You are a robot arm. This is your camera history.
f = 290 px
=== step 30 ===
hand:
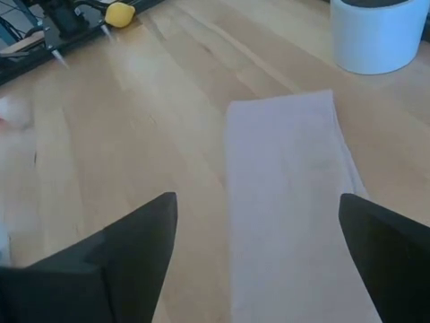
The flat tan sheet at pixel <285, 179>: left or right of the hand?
Right
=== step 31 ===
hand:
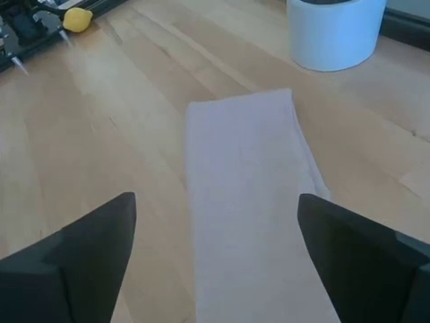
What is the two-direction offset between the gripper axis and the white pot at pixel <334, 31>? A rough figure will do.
Right 12 cm and up 7 cm
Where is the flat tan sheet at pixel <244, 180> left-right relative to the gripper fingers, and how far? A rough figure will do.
Right 3 cm
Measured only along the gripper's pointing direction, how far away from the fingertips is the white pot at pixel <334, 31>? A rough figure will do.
22 cm
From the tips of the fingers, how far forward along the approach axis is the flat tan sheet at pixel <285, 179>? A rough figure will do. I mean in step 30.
14 cm
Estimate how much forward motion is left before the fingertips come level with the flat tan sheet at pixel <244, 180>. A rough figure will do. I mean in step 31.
14 cm
